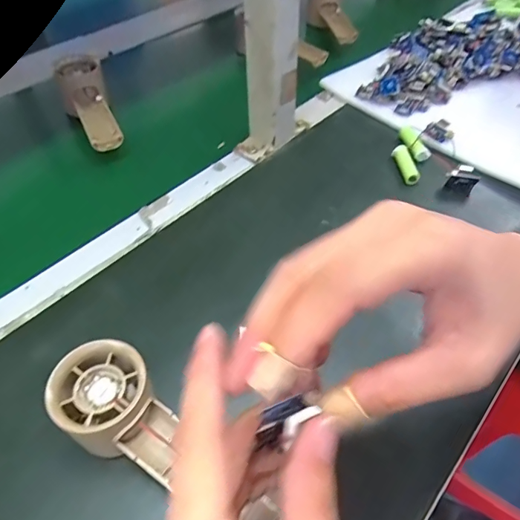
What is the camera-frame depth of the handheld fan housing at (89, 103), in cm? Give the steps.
Edges: (73, 57), (103, 152)
Physical size across the line of sight ≈ 11.6 cm
Size in the image = √((103 - 73)² + (152 - 57)²) = 100 px
Focal length ≈ 430 px
Distance from the camera = focal length · physical size / size in the image = 430 · 11.6 / 100 = 49.9 cm
